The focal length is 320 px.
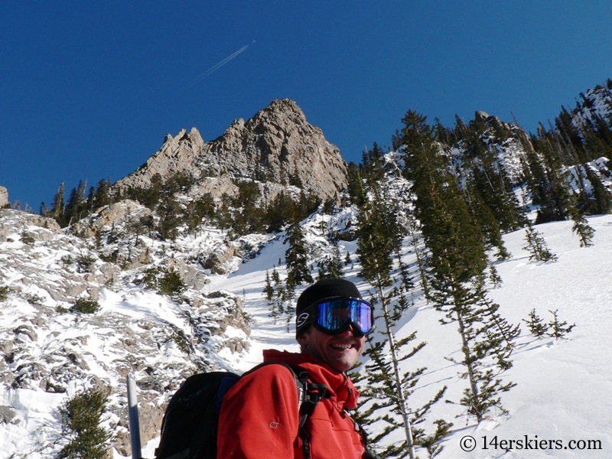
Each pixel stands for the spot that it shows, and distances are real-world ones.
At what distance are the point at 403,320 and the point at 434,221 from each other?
12.2 metres

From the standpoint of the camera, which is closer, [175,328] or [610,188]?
[175,328]

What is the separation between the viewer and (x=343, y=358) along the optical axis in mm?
2543

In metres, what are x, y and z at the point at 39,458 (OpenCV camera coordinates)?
(-8.86, 7.62, 10.64)

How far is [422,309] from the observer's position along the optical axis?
28703 millimetres

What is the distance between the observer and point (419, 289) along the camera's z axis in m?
38.2

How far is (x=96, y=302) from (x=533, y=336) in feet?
83.9

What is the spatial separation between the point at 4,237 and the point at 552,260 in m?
49.0

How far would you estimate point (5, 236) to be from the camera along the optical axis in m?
26.2

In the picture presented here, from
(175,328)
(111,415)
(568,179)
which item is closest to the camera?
(111,415)

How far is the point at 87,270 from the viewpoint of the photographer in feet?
85.3

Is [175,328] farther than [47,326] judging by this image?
Yes

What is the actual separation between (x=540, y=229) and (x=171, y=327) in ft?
173

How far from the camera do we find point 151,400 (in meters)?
15.0

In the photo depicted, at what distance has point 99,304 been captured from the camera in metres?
20.7

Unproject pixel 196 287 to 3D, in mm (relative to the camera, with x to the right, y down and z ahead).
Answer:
(-16603, 8797, 48750)

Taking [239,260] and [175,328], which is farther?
[239,260]

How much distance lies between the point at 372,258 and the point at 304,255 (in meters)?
41.4

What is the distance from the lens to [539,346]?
15750 millimetres

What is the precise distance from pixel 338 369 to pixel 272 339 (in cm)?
3348

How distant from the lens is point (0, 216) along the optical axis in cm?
3033

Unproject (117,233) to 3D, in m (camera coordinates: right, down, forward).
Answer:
(-39.14, 0.87, 66.44)

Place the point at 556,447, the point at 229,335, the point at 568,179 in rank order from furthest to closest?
the point at 568,179 > the point at 229,335 > the point at 556,447
